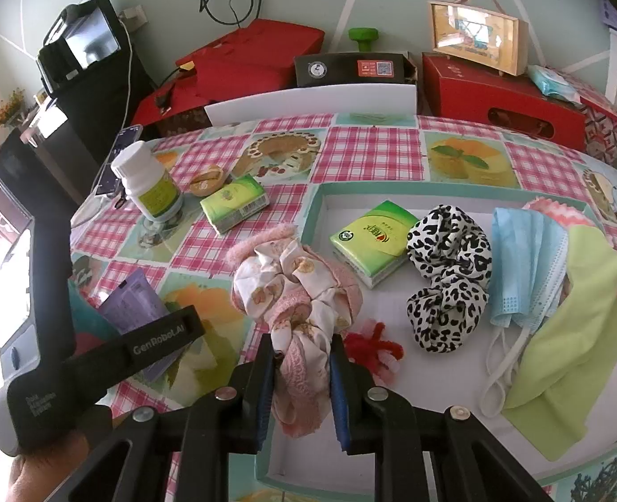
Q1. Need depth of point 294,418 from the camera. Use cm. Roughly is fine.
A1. 10 centimeters

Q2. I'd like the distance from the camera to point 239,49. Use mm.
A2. 437 millimeters

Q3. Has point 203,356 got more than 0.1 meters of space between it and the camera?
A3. yes

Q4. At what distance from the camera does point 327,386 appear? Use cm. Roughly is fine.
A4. 10 centimeters

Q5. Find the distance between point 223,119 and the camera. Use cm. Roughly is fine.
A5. 50 centimeters

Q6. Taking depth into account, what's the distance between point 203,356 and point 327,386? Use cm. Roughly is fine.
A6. 13 centimeters

